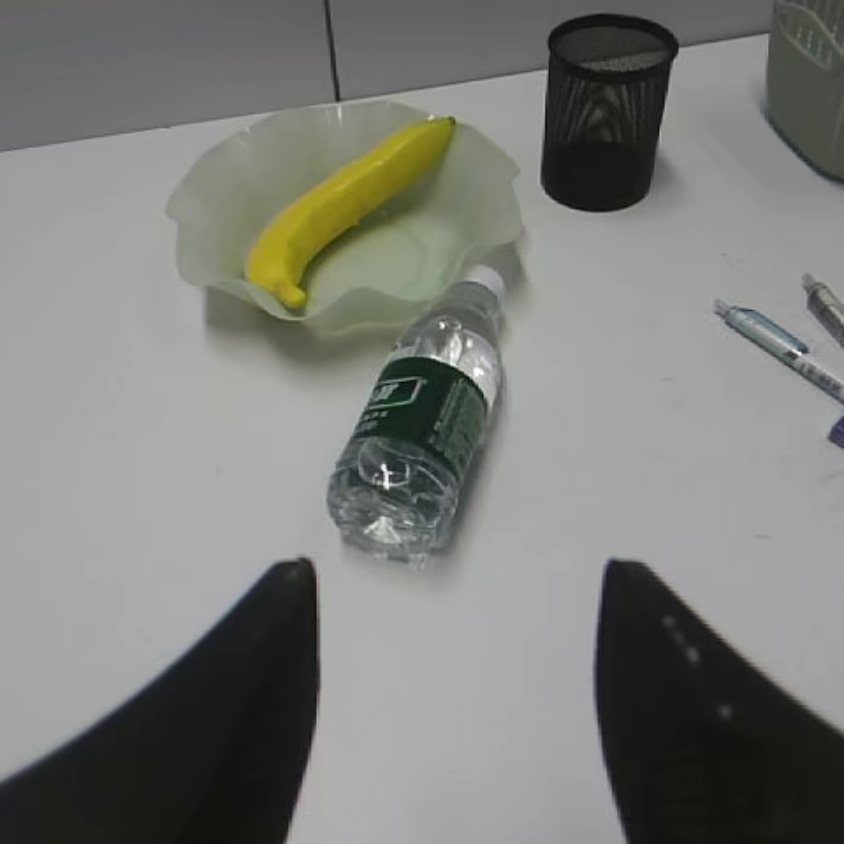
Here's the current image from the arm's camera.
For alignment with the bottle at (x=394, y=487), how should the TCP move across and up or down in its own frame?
Left 23 mm, down 101 mm.
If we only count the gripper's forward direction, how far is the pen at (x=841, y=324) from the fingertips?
381 mm.
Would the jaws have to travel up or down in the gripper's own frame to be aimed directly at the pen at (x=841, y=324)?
Down.
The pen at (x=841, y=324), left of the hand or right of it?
Right.
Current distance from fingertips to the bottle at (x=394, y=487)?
262 mm.
